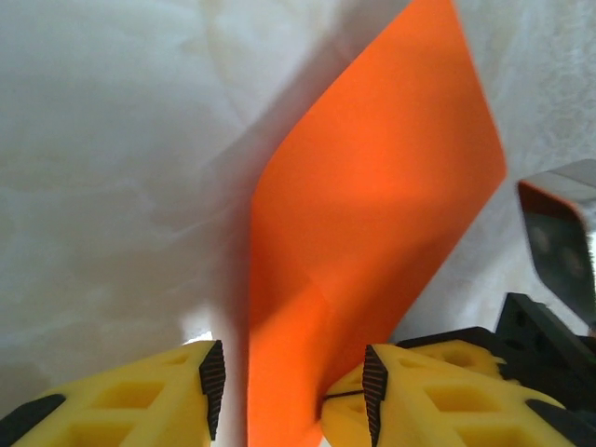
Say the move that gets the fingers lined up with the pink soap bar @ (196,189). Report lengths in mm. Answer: not in view
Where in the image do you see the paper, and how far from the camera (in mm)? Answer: (372,206), 137 mm
